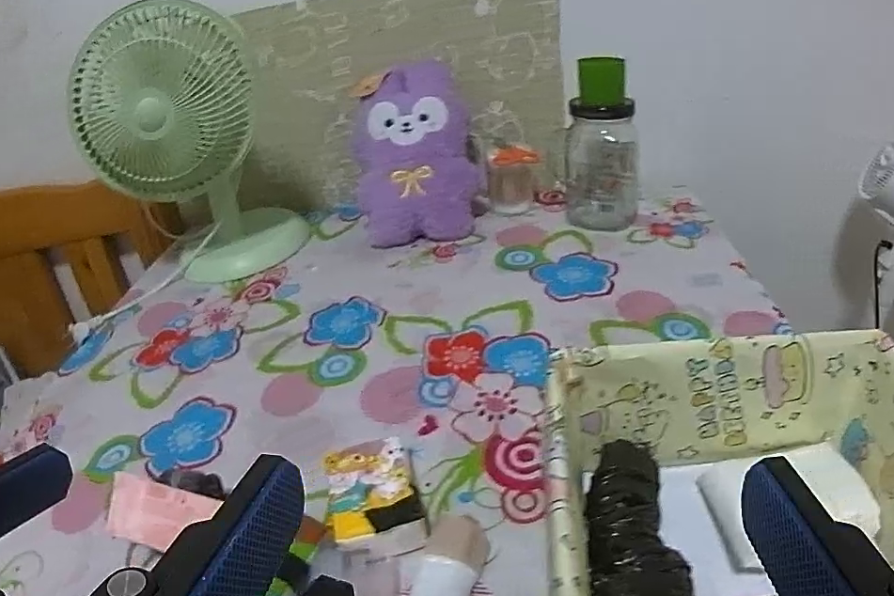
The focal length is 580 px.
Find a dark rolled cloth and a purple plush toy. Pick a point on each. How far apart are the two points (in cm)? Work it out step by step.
Dark rolled cloth: pixel (635, 529), depth ≈ 25.0 cm
Purple plush toy: pixel (418, 153), depth ≈ 61.2 cm
Offset in the image plane ≈ 31.4 cm
Depth offset = 61.2 − 25.0 = 36.2 cm
Total distance = √(offset in the image plane² + depth offset²) = √(31.4² + 36.2²) = 47.9 cm
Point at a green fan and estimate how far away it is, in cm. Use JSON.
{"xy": [164, 130], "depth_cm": 46.3}
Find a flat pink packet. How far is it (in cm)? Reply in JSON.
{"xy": [155, 510], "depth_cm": 26.7}
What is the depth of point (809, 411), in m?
0.305
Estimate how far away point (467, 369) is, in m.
0.442
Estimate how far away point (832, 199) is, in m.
0.790
